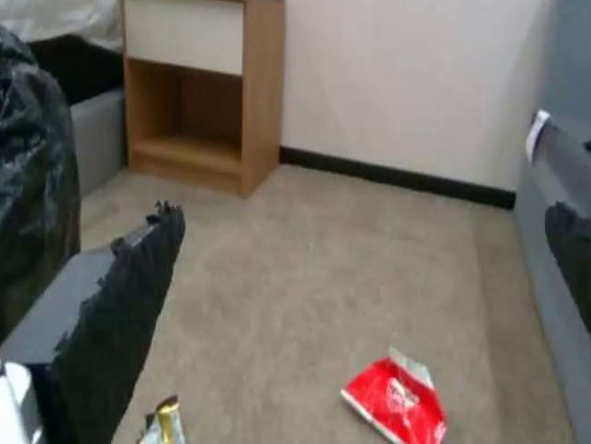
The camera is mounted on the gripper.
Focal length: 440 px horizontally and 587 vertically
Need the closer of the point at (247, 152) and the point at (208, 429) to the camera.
the point at (208, 429)

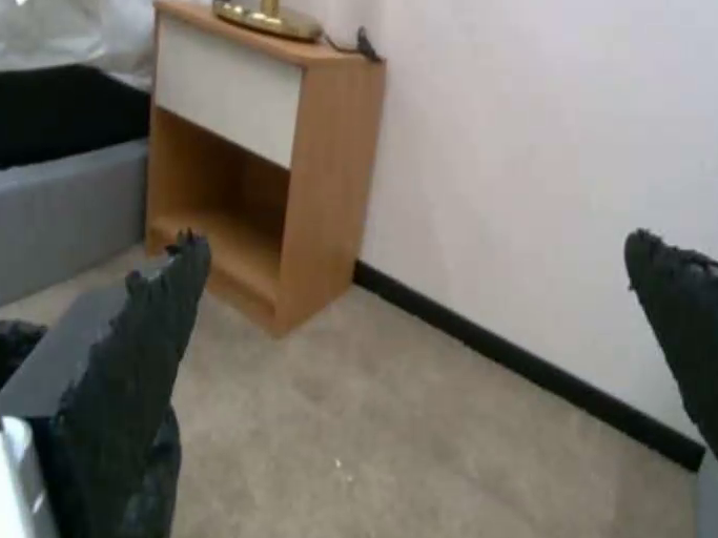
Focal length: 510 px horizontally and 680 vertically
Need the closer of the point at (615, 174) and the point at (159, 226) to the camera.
the point at (615, 174)

